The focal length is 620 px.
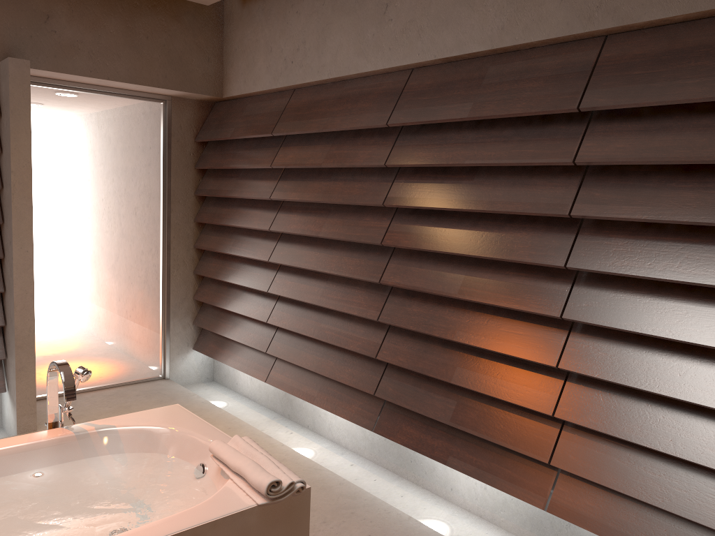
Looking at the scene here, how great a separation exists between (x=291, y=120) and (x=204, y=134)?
1012 mm

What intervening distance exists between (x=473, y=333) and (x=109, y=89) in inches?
113

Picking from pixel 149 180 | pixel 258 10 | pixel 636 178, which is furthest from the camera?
pixel 149 180

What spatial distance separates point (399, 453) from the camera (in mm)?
3230

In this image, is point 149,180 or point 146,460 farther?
point 149,180

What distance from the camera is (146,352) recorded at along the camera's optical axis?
4.38 m

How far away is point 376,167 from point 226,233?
1505mm

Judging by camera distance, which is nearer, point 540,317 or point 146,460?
point 146,460

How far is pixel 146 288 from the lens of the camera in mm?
4323

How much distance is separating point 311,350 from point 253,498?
5.93ft

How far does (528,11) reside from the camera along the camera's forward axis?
7.97 feet

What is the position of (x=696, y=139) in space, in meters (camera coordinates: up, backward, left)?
(0.41, -1.95, -1.07)

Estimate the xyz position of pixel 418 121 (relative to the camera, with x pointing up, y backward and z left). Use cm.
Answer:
(66, -278, -27)

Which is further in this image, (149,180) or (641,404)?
(149,180)

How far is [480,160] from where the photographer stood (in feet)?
8.34

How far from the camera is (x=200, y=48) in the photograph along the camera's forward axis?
4081 mm

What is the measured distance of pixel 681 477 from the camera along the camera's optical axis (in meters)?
2.05

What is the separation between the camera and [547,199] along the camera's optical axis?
2.35 m

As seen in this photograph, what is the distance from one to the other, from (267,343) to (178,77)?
1806 millimetres

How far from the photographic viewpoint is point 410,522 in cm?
264

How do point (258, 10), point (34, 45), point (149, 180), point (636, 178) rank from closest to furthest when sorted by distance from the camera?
point (636, 178), point (34, 45), point (258, 10), point (149, 180)

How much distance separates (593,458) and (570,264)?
714 mm

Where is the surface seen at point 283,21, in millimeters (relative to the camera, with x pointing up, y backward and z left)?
(1456, -3662, 440)
